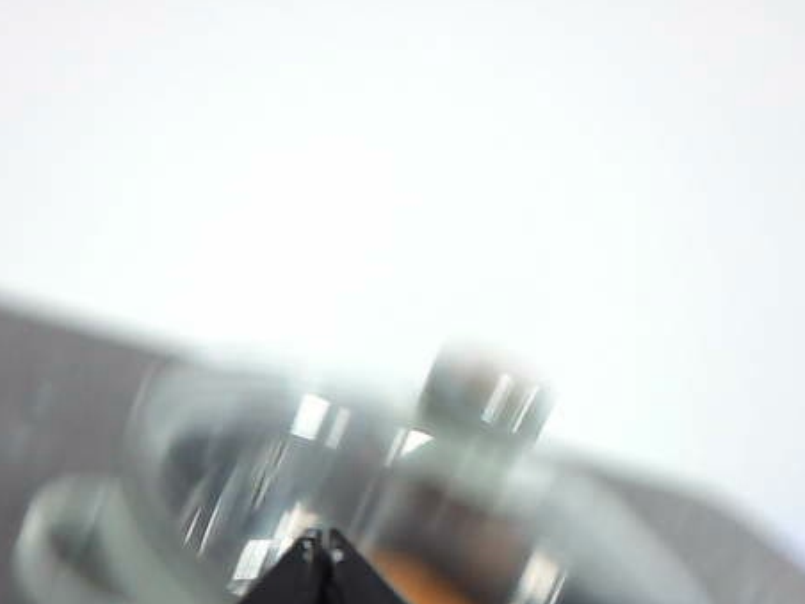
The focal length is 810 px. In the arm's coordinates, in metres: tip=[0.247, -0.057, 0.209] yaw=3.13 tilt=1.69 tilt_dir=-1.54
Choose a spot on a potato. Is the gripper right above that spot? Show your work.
Potato: at (437, 603)
Where the gripper would land: below the image
Gap right in the image ≈ 0.086 m
Gap up in the image ≈ 0.190 m
Image right, in the arm's axes = (cos(yaw), sin(yaw)) = (cos(3.13), sin(3.13)) = (-1.000, 0.012)
Image up, in the arm's axes = (-sin(yaw), cos(yaw)) = (-0.012, -1.000)
Move = gap right × image right + gap up × image up = 0.086 × (-1.000, 0.012) + 0.190 × (-0.012, -1.000) = (-0.088, -0.189) m
Goal = tip + move = (0.247, -0.057) + (-0.088, -0.189) = (0.159, -0.246) m
Distance to move = √((-0.088)² + (-0.189)²) = 0.208 m
Lined up (within 0.02 m)? 0.208 ≥ 0.02, so no
